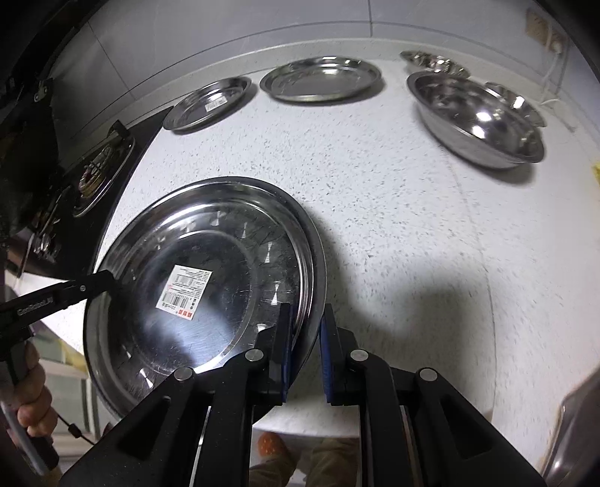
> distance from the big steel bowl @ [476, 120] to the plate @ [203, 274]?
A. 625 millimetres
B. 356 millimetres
B. 356 millimetres
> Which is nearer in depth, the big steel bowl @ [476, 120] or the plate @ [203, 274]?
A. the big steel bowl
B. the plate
B. the plate
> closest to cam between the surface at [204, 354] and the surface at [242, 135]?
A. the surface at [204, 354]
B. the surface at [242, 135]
A. the surface at [204, 354]
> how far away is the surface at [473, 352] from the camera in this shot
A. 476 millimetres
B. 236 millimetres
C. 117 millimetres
C. 117 millimetres
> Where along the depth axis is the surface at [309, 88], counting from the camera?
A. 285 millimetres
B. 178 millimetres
A. 285 millimetres
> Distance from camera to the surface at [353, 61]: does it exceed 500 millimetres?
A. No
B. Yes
A. No
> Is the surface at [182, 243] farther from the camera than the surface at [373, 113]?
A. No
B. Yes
A. No
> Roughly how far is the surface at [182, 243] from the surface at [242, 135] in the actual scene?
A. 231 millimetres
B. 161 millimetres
B. 161 millimetres
